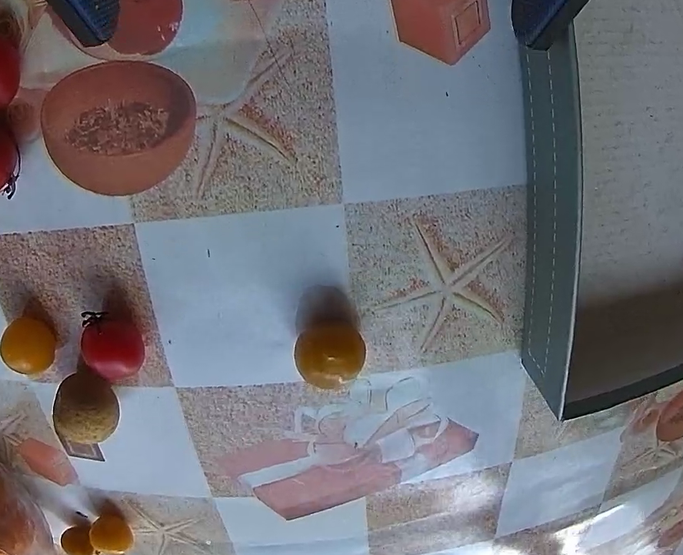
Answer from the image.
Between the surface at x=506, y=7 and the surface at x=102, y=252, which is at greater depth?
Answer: the surface at x=102, y=252
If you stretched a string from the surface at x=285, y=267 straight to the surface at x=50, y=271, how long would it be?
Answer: approx. 8.4 centimetres
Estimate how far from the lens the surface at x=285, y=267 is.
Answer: approx. 14.9 centimetres
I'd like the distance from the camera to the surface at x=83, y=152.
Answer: approx. 12.9 centimetres
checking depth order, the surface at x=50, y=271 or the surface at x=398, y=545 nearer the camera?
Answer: the surface at x=50, y=271
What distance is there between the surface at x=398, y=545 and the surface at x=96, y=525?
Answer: approx. 14.8 centimetres
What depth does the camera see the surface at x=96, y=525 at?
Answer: approx. 18.9 centimetres
